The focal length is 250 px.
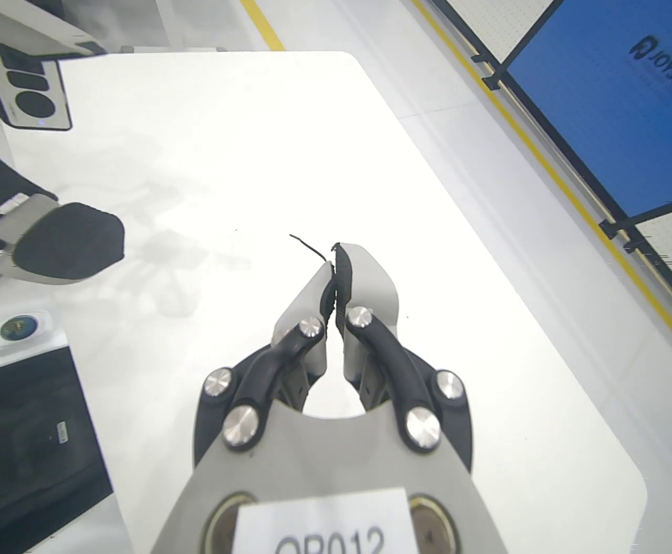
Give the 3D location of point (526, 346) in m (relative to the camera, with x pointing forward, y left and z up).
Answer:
(0.391, -0.305, -0.136)

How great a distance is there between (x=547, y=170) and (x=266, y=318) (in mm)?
2169

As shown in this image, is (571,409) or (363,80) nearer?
(571,409)

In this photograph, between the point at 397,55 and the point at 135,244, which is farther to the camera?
the point at 397,55

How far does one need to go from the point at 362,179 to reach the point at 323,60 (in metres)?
0.293

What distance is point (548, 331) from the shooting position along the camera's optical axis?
4.188 ft

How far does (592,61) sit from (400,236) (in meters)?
2.074

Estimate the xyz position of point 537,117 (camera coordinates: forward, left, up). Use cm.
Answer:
(170.2, -140.9, 104.9)

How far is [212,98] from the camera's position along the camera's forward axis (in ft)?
1.244

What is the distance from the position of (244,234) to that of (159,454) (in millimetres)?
251

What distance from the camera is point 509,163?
1.592m

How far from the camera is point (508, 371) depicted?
0.367m

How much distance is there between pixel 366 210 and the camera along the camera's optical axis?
394 millimetres

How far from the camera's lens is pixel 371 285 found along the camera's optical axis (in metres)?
0.098

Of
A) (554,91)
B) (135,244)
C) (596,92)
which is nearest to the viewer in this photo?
(135,244)

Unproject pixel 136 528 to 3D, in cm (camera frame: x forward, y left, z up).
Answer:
(20.3, 18.3, -23.6)

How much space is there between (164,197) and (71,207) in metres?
0.179

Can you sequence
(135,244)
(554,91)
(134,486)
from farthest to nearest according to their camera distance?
(554,91) → (135,244) → (134,486)

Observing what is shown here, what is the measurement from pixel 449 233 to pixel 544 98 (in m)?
2.022

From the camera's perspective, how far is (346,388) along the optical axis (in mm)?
297

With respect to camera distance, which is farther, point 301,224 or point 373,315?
point 301,224

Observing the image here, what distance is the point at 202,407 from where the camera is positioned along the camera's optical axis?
0.064 meters

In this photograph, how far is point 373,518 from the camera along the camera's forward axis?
43mm
